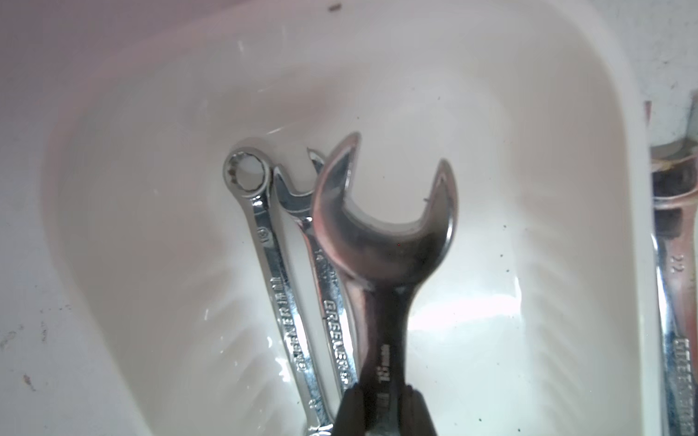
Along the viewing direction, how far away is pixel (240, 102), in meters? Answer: 0.148 meters
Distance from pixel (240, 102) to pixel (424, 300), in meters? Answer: 0.122 meters
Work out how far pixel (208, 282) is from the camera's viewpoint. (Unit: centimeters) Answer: 17.0 centimeters
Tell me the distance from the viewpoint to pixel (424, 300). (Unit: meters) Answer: 0.152 meters
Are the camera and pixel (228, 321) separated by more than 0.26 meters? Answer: No
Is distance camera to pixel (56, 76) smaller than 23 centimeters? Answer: Yes
